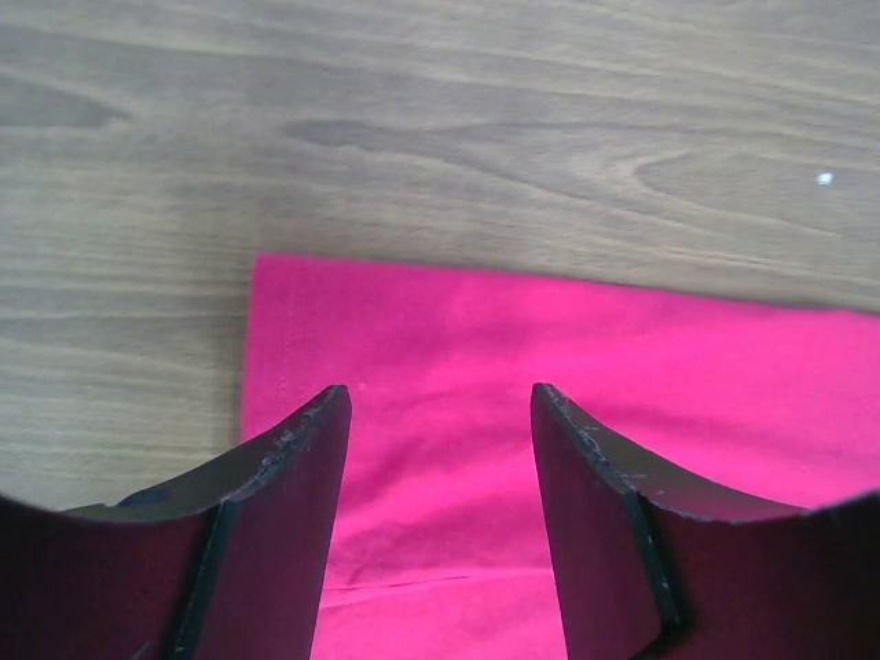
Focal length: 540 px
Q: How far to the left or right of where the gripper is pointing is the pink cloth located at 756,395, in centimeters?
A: It's 13.5 cm right.
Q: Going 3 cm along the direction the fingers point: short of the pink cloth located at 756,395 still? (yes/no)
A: yes
